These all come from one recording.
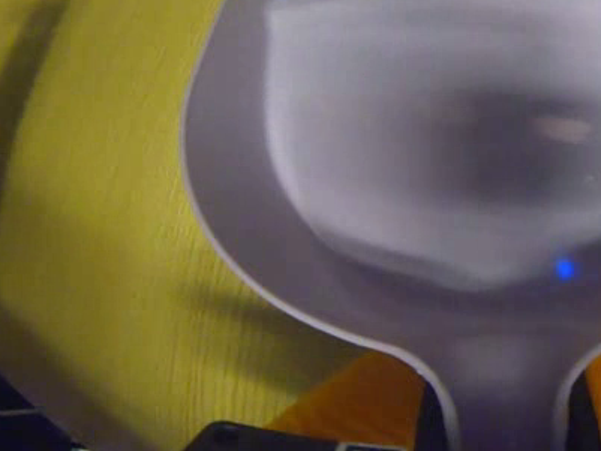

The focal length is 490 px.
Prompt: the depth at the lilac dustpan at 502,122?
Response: About 14.3 centimeters.

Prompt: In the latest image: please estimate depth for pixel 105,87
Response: Around 24.4 centimeters.

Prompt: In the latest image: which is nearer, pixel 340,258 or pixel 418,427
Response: That would be pixel 418,427.

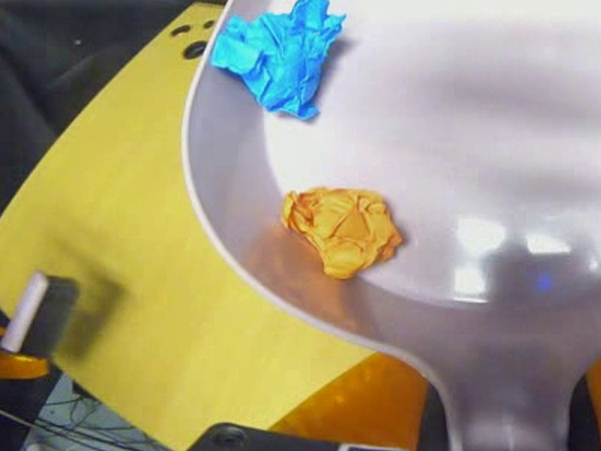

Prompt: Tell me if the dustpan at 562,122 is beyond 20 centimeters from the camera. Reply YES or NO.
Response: NO.

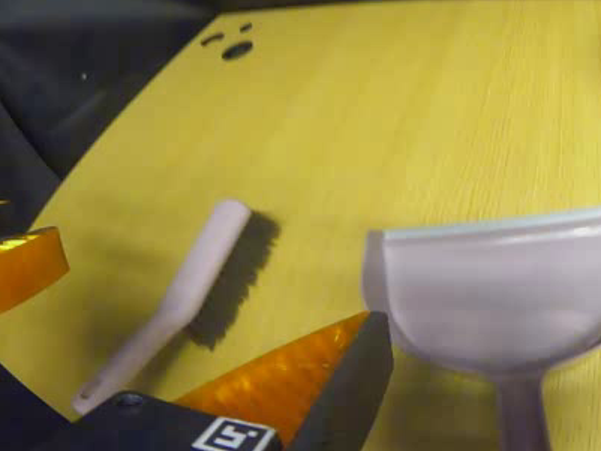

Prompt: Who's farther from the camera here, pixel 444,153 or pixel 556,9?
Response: The more distant is pixel 556,9.

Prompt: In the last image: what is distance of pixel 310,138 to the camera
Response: It's roughly 49.4 centimeters from the lens.

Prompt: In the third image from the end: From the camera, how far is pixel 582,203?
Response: It's roughly 13.0 centimeters from the lens.

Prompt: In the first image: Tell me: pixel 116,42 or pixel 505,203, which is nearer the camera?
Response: Closer: pixel 505,203

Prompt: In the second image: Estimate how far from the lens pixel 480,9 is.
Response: About 14.6 centimeters.

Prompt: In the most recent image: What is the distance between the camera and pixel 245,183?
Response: I'd estimate 48.8 centimeters.

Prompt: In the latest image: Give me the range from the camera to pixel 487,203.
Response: Approximately 36.6 centimeters.

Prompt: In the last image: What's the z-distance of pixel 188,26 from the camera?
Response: Roughly 78.0 centimeters.

